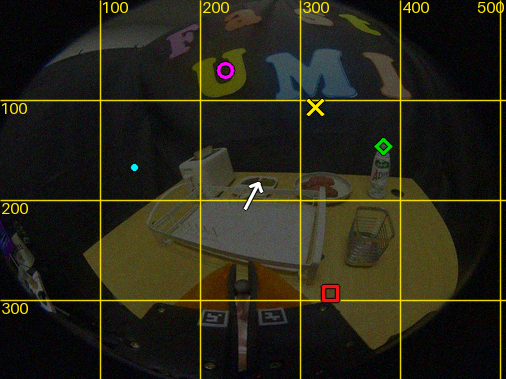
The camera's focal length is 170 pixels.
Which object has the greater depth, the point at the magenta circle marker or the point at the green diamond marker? The point at the magenta circle marker
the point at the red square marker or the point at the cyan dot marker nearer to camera The point at the red square marker
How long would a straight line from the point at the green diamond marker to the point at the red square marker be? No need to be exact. 17 inches
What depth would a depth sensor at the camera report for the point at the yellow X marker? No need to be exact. 23 inches
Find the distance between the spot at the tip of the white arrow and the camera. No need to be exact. 26 inches
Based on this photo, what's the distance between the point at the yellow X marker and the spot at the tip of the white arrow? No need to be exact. 17 inches
